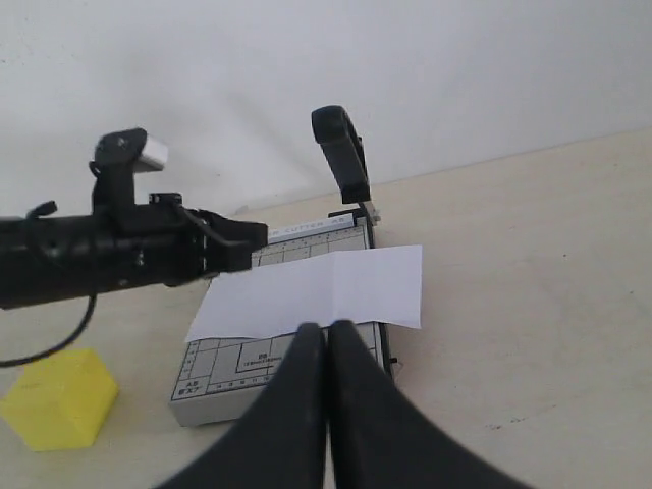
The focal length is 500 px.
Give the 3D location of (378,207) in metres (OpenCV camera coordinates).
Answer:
(0.069, -0.020, 0.644)

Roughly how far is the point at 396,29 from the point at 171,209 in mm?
364

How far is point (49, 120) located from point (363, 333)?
511 millimetres

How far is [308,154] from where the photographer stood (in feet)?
2.203

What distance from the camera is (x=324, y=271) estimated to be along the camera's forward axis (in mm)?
498

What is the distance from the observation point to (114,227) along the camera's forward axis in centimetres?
32.0

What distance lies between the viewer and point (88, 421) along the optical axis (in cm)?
43.6

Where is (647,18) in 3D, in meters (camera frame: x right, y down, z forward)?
(0.358, -0.226, 0.560)

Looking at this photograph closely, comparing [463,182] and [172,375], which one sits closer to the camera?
[172,375]

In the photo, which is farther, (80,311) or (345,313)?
(80,311)

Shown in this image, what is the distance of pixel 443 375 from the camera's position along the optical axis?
40.4 cm

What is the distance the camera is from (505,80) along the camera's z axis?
1.985ft

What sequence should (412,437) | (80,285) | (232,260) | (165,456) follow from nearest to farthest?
(412,437)
(80,285)
(232,260)
(165,456)

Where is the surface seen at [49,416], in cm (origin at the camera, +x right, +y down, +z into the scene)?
(-22.6, 15.8, 41.6)

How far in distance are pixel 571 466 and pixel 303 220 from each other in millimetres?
421

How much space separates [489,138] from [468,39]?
0.432 feet

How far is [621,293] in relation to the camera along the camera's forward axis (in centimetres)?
42.7

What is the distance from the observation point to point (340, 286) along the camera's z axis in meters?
0.470

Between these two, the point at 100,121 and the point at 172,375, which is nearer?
the point at 172,375

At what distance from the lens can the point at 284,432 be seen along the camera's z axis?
0.240 ft

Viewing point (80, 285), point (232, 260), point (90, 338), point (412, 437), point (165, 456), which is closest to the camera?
point (412, 437)

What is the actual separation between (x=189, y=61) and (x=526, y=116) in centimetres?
41.8

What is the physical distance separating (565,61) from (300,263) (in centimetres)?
38.9
